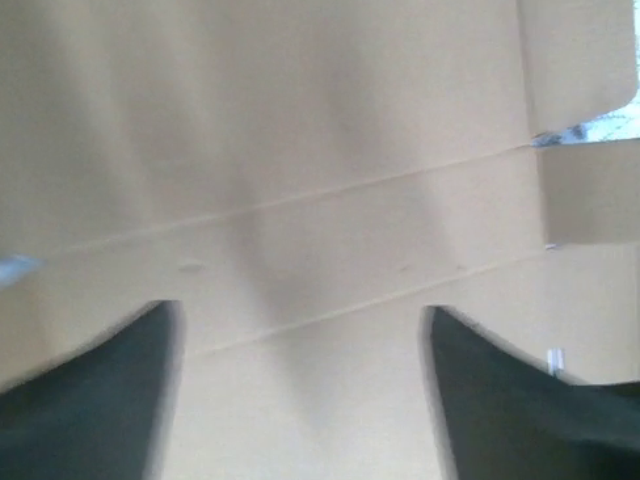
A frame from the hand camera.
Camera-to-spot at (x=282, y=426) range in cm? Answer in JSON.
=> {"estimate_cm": 28.0}
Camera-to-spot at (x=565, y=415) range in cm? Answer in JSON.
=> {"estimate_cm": 8.0}
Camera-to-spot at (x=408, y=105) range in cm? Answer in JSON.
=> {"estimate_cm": 27.6}
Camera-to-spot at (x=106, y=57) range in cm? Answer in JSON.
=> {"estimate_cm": 22.8}
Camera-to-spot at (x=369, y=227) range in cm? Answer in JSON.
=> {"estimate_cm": 27.9}
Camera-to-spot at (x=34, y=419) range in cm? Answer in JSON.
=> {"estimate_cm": 7.7}
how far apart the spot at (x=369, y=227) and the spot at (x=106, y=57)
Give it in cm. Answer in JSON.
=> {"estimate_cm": 14.0}
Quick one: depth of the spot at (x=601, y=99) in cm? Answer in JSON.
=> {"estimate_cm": 30.8}
